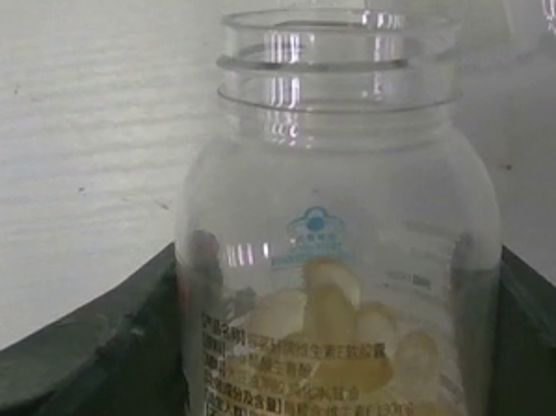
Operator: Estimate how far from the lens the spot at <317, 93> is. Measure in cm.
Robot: It's roughly 9.6 cm from the lens.
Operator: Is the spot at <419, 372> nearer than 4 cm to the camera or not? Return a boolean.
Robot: false
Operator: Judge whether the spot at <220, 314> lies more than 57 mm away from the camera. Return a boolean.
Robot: true
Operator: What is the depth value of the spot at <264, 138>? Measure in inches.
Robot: It's about 4.0 in away.
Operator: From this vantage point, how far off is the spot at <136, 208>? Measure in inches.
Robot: Maybe 8.2 in.
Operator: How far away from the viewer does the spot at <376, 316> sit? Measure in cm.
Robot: It's roughly 9.8 cm from the lens.
